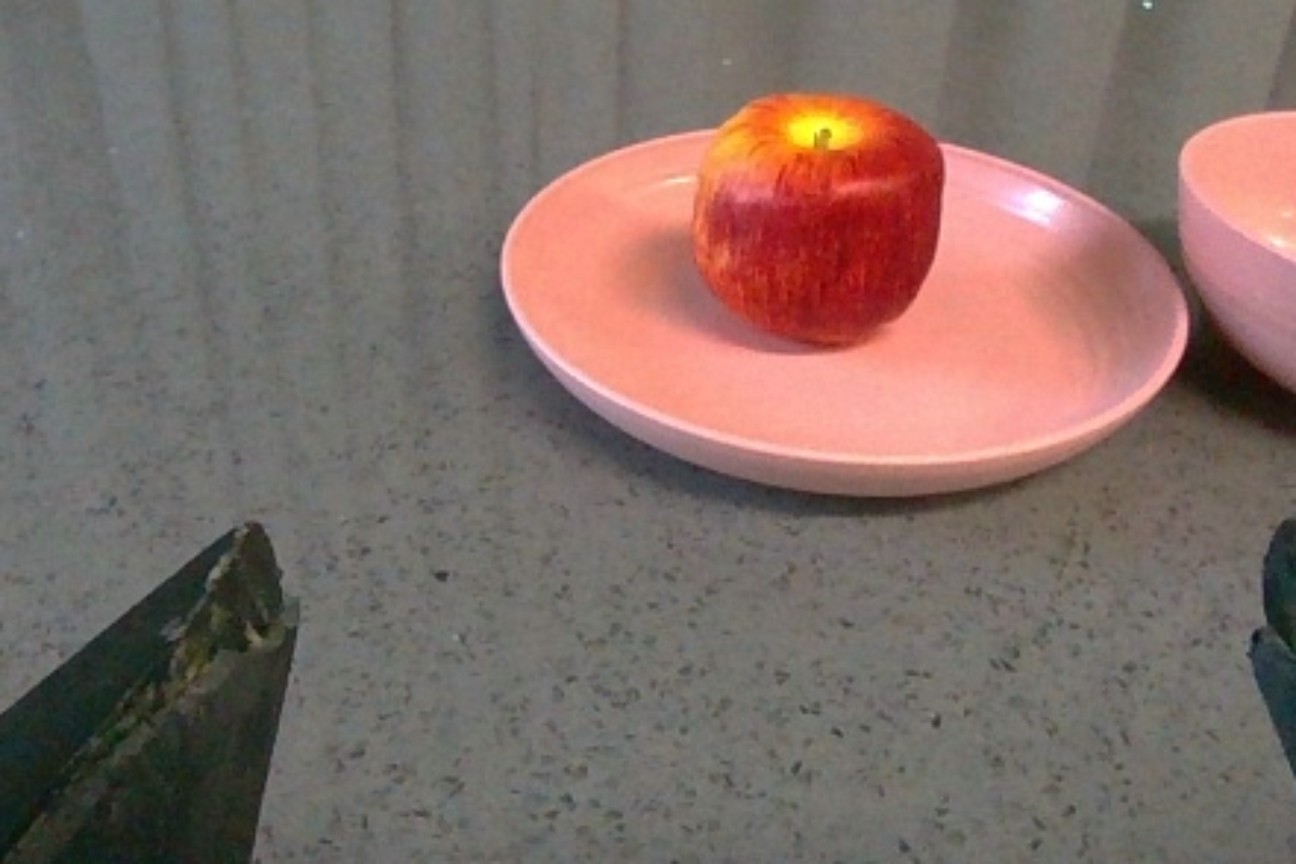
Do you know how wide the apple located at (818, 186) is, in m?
0.068 m
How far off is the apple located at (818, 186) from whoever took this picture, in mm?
308 mm
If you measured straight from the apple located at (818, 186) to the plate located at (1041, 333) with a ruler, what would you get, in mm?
95 mm
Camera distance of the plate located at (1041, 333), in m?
0.352 m
